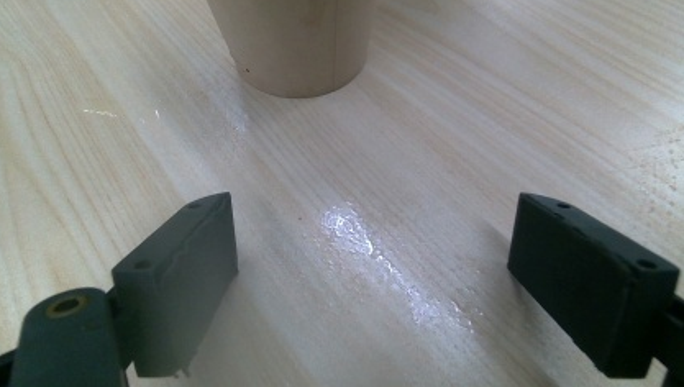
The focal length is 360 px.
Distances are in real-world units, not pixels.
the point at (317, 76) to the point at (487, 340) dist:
10 centimeters.
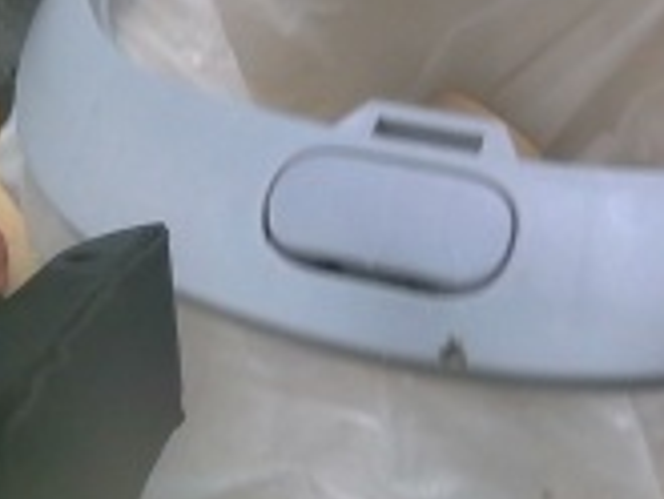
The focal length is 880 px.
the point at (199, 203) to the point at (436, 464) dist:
6 centimeters.
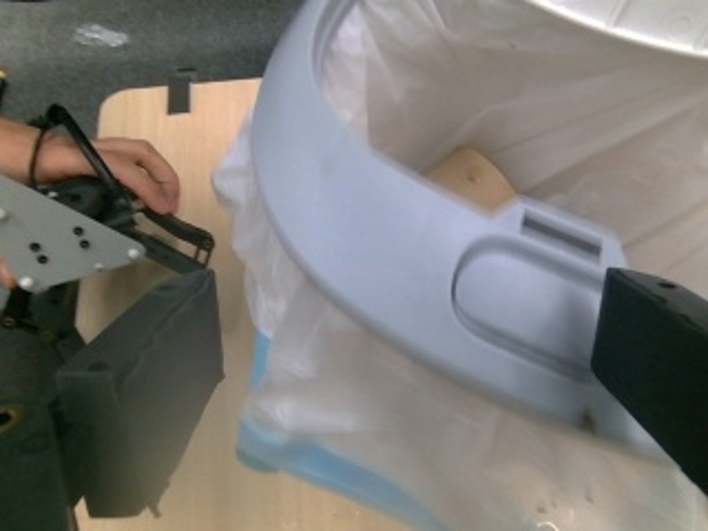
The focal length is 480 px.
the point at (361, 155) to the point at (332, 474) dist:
12 centimeters.
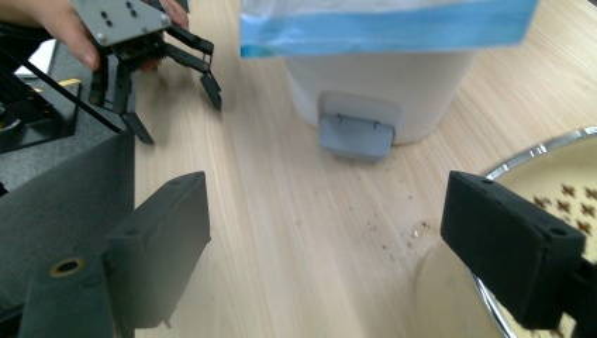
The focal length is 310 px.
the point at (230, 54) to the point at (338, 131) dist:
21 centimeters.
